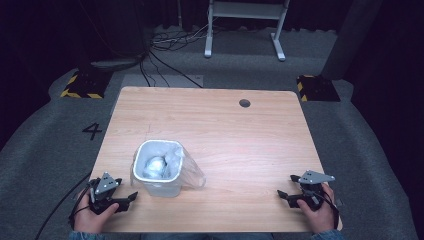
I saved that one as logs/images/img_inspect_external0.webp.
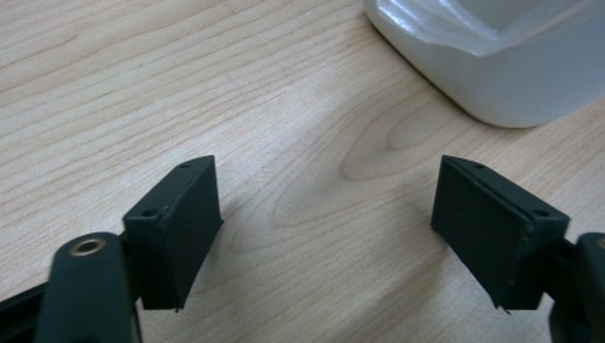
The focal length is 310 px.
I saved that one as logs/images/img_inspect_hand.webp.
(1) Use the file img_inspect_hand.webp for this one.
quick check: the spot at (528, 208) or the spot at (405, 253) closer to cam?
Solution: the spot at (528, 208)
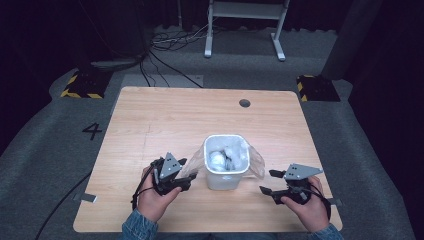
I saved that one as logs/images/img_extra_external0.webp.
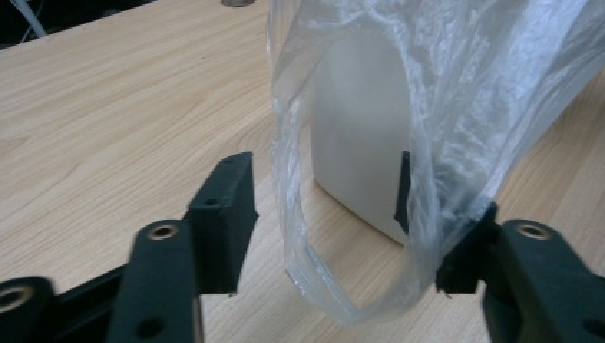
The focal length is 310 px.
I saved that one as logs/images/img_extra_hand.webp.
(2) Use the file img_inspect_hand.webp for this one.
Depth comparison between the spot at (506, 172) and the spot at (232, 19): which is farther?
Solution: the spot at (232, 19)
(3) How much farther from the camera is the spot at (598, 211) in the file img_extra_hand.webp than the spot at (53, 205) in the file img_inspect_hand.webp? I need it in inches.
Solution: 3.9 inches
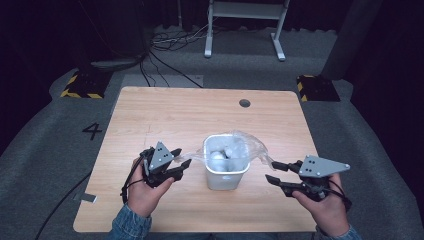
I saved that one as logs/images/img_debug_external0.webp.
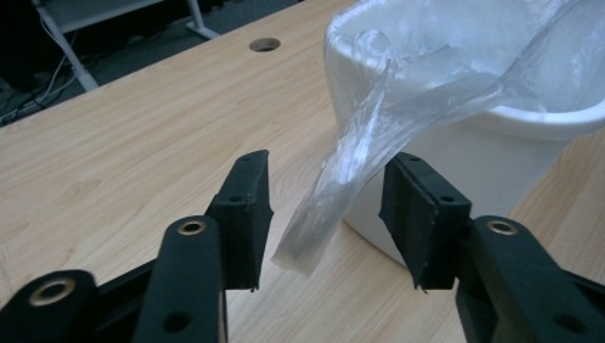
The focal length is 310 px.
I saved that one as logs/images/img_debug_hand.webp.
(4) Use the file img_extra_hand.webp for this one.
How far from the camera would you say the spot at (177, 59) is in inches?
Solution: around 13.2 inches
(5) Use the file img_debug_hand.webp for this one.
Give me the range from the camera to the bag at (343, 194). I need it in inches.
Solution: around 3.6 inches
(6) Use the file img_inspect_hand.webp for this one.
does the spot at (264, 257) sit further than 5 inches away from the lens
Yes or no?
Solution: no
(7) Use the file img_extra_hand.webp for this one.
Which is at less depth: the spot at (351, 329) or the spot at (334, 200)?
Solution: the spot at (351, 329)
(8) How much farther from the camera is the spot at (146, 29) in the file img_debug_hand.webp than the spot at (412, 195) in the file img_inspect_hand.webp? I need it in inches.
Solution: 77.0 inches
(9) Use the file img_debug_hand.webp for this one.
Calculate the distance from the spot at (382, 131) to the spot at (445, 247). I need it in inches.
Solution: around 1.5 inches
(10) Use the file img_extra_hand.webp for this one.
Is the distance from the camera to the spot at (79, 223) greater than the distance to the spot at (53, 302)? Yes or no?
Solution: yes
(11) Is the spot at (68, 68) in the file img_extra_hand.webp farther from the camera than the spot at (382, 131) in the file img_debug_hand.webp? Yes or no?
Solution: yes
